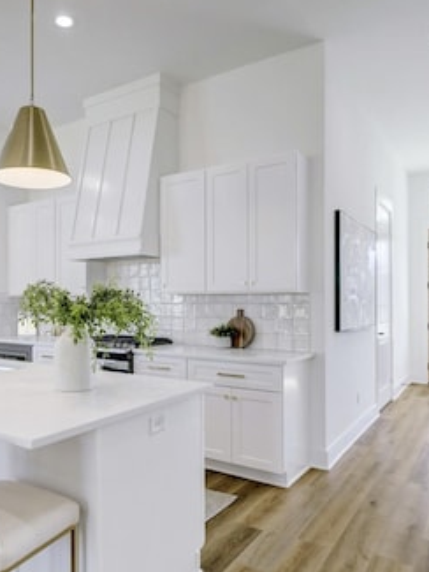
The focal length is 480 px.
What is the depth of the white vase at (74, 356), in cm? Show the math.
Endpoints: (69, 327), (69, 392)
True size ≈ 27.6 cm
Apparent size = 392 − 327 = 65 px
Depth = focal length × true size / apparent size = 480 × 27.6 / 65 = 203.8 cm
